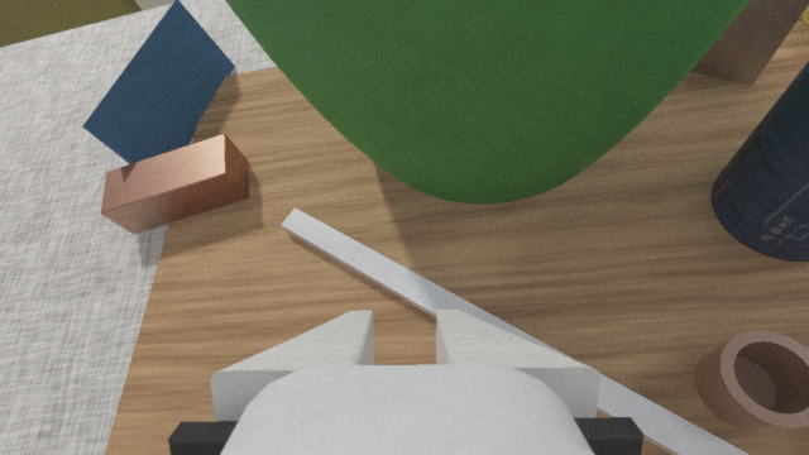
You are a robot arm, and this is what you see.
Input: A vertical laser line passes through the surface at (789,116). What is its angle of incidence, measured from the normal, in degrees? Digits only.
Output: 90
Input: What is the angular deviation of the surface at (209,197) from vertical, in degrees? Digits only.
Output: 0
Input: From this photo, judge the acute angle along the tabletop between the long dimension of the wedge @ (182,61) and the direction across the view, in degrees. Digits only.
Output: 74
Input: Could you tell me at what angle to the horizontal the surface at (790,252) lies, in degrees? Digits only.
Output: 90
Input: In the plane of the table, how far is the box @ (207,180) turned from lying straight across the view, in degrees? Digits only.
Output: 13
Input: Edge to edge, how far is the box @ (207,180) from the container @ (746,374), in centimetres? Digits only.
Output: 28.5
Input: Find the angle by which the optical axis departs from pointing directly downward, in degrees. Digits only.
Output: 30
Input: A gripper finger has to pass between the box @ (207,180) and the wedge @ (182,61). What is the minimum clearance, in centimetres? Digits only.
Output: 0.5
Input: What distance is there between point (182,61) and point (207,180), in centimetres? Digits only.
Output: 12.7
